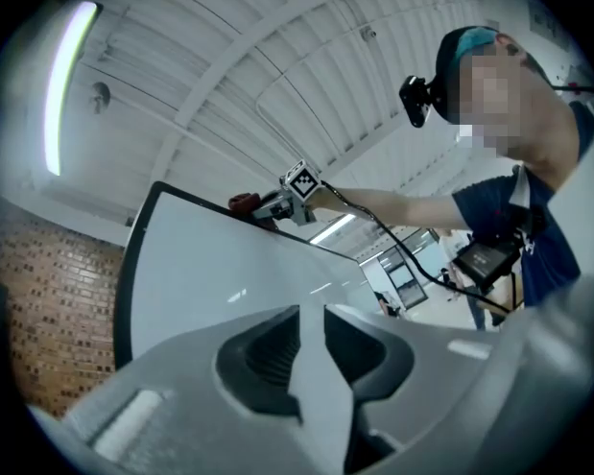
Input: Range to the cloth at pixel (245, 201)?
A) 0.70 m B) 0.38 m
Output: B
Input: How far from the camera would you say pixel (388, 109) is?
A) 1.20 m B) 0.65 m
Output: A
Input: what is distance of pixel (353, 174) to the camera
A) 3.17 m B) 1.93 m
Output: B
